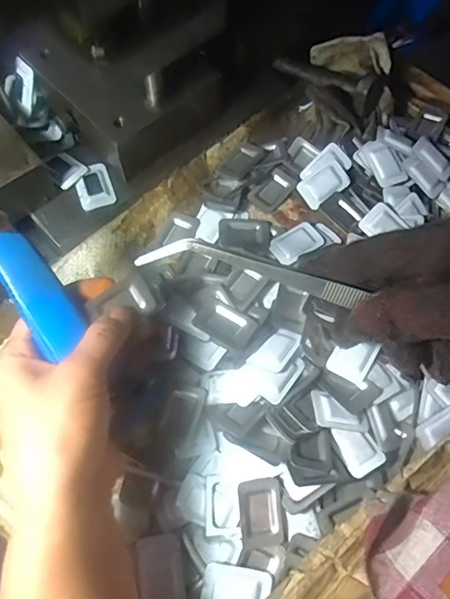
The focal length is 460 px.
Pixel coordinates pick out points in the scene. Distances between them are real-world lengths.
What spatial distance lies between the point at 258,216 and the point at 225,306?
0.308 ft

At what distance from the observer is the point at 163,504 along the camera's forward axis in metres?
0.289

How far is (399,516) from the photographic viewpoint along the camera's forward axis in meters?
0.262

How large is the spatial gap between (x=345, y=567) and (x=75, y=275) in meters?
0.260

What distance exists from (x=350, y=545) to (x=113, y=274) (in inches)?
9.47

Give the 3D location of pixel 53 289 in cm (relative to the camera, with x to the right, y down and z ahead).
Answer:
(-9.4, -0.5, 25.3)

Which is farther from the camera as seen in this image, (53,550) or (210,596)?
(210,596)

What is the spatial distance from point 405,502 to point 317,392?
0.081m

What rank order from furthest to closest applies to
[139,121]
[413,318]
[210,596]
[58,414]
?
[139,121], [210,596], [413,318], [58,414]

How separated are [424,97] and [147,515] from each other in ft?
1.388

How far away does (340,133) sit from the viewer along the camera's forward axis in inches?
15.12

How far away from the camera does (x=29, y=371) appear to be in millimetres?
234

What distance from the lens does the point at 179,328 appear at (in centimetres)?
32.2

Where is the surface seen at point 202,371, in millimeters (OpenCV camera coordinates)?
(-16, 49, 314)

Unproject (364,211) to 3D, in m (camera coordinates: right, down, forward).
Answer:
(0.114, -0.072, 0.376)

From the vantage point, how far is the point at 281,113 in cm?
41.2

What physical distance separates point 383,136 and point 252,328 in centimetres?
20.7

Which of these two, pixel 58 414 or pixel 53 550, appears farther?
pixel 58 414

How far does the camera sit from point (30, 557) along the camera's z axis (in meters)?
0.192

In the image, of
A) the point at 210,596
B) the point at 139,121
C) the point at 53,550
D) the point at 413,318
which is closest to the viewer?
the point at 53,550

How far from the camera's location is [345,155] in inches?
15.08

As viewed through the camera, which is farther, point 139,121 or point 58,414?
point 139,121

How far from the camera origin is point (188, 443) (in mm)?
293
